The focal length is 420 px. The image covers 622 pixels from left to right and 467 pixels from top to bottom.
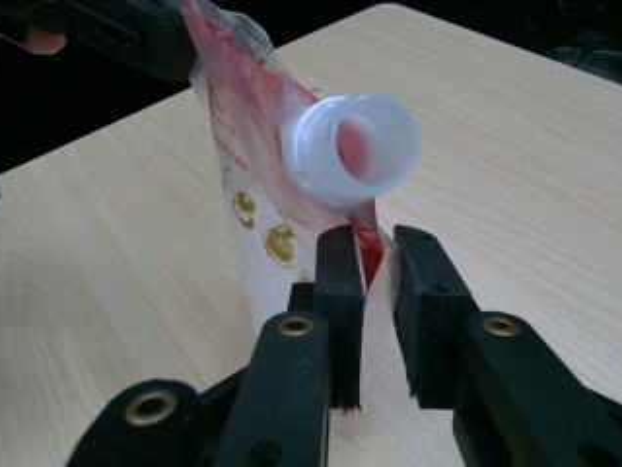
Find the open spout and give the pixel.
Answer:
[352,150]

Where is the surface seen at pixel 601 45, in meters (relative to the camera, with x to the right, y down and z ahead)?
(1.096, -0.708, 1.517)

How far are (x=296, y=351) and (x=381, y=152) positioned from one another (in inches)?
2.39

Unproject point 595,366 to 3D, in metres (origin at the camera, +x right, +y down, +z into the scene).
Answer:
(0.163, 0.076, 0.231)

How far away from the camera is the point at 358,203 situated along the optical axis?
0.353 feet

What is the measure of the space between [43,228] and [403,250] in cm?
35.7

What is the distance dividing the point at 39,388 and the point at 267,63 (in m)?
0.259

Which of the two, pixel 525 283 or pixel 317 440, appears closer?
pixel 317 440

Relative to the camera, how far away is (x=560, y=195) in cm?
31.6

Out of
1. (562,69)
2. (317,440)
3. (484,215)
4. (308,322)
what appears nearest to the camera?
(317,440)

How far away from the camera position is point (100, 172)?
399 millimetres

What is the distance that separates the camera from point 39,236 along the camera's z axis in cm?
35.3

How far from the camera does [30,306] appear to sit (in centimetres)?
30.8

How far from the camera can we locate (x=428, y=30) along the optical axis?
0.510 m

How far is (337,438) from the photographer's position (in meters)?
0.225

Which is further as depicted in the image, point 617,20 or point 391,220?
point 617,20

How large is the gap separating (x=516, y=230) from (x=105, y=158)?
14.50 inches

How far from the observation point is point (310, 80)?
46.3cm
